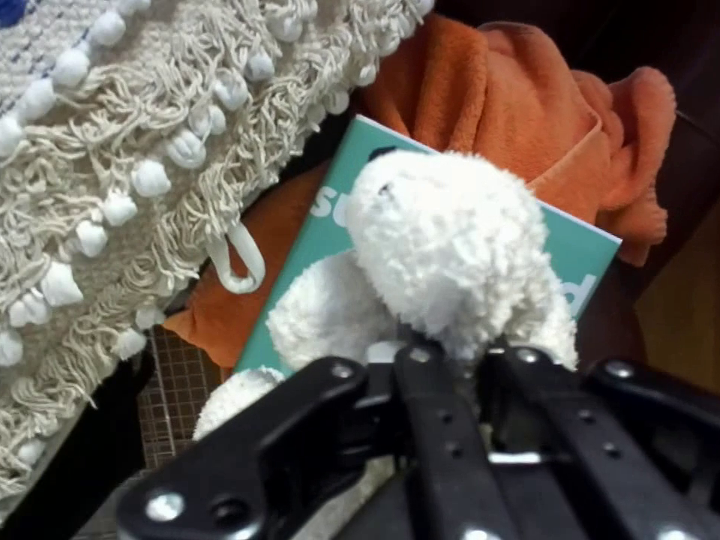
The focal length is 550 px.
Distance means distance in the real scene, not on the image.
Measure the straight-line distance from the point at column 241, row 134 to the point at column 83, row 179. 0.071 m
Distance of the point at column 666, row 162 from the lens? Depth: 0.511 m.
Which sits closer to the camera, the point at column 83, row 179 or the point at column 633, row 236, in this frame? Looks like the point at column 83, row 179.
